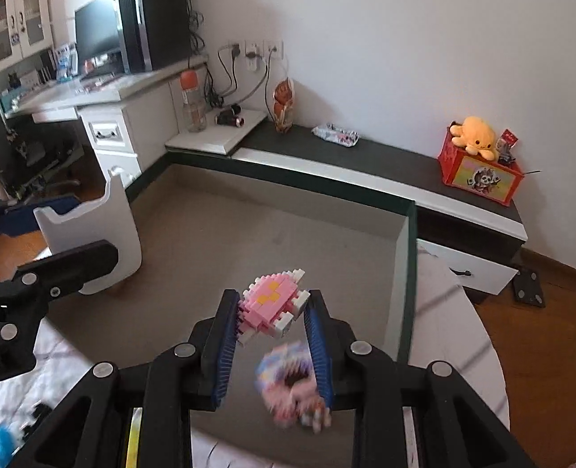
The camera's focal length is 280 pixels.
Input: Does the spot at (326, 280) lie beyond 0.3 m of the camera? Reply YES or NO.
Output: NO
